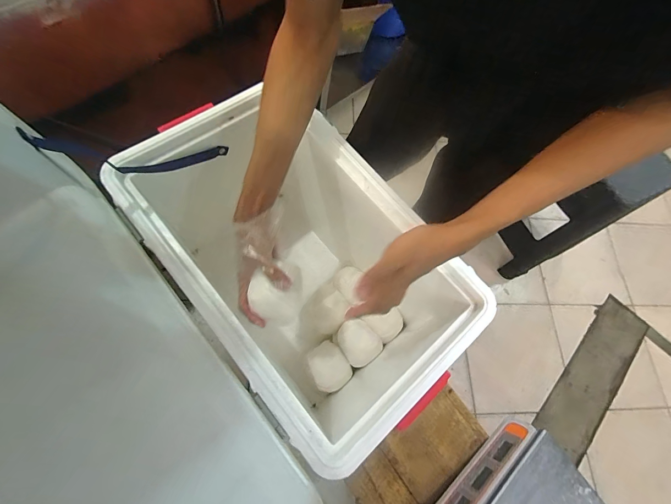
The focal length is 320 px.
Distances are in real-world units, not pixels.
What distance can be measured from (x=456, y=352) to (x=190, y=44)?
5.645 ft

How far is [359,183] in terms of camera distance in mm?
493

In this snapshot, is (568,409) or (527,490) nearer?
(527,490)

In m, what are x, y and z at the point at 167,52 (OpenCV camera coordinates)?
(-0.733, -0.870, 1.387)

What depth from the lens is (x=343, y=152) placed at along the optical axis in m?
0.493

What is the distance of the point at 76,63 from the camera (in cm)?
104.1

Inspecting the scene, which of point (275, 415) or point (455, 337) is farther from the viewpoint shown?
point (455, 337)

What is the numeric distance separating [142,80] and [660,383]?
2505 millimetres

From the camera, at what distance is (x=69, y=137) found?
1.087m

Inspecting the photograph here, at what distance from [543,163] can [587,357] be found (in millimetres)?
1417

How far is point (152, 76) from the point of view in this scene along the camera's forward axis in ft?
4.472

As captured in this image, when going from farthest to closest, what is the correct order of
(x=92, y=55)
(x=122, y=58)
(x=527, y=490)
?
1. (x=122, y=58)
2. (x=92, y=55)
3. (x=527, y=490)

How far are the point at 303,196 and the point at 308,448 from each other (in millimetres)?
457

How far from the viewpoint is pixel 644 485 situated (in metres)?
1.132

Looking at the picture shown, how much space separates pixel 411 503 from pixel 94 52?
160.5 centimetres

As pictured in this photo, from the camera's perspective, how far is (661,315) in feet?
4.686

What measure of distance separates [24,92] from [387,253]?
3.855ft

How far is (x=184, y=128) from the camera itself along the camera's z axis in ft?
1.587

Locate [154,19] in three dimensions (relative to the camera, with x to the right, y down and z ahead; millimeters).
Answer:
(-721, -924, 1265)

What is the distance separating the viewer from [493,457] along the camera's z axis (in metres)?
0.656

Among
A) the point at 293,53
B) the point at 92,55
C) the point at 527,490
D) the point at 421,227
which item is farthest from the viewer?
the point at 92,55

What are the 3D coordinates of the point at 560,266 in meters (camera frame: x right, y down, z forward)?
(1.002, 0.065, 1.418)

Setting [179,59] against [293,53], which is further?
[179,59]
